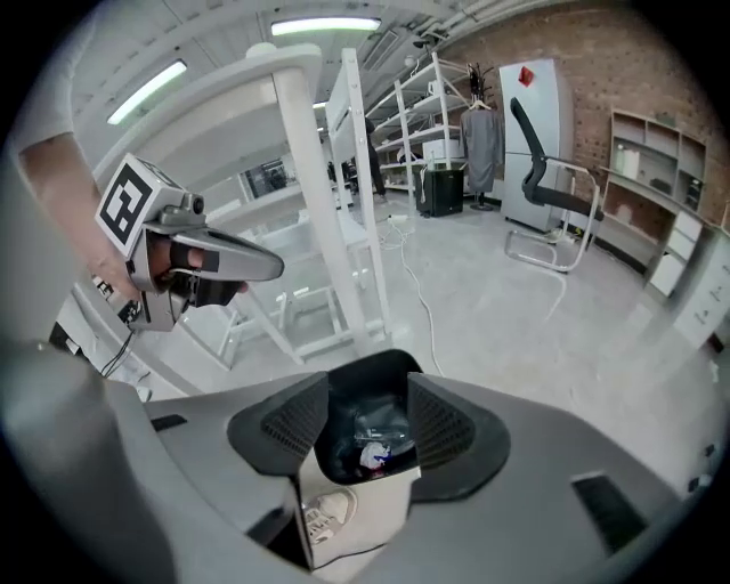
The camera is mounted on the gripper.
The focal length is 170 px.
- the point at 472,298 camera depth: 30 inches
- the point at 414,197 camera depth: 111 inches
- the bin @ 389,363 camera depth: 15 inches
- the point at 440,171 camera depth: 57 inches
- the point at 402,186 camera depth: 120 inches
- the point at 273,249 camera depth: 18 inches
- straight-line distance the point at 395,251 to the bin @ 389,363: 39 inches
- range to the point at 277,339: 22 inches
